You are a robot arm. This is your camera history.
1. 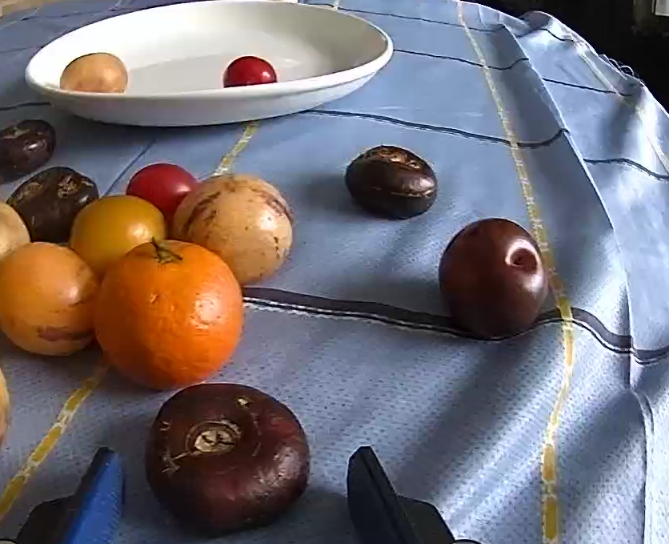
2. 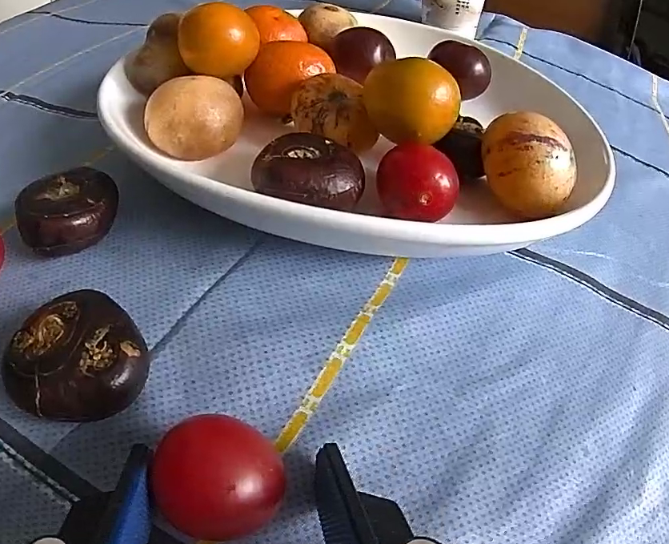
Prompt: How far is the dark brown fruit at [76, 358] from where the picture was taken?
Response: 11.8 cm

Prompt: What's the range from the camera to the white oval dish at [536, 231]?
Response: 15.4 cm

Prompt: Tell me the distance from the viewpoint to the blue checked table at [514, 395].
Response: 15.1 cm

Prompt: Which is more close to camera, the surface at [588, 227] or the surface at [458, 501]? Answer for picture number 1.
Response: the surface at [458, 501]

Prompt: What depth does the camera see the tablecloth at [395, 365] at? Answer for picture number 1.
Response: 16.1 cm

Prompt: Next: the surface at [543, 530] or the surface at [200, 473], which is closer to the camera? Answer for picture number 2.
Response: the surface at [200, 473]

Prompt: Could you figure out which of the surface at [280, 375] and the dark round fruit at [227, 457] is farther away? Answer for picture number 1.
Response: the surface at [280, 375]

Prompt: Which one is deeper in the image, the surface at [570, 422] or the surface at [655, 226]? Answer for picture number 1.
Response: the surface at [655, 226]

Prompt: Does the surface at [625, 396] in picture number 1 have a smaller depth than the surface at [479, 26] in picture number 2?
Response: yep

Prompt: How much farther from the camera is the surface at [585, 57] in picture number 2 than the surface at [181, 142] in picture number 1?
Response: 19.4 cm

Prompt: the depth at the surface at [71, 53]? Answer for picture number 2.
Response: 35.0 cm

